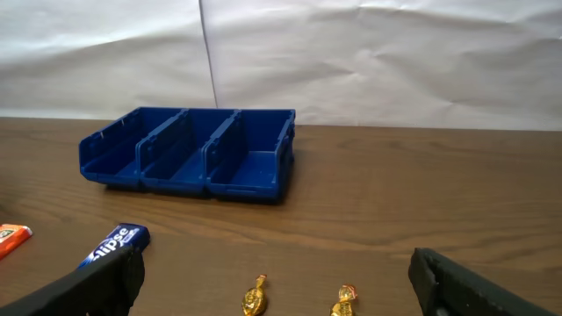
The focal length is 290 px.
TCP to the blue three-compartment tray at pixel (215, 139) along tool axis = 28.6 centimetres
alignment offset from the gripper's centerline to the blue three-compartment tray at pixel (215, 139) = 9.3 centimetres left and 8.7 centimetres down
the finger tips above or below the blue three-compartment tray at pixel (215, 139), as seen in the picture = below
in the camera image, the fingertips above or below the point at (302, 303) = above
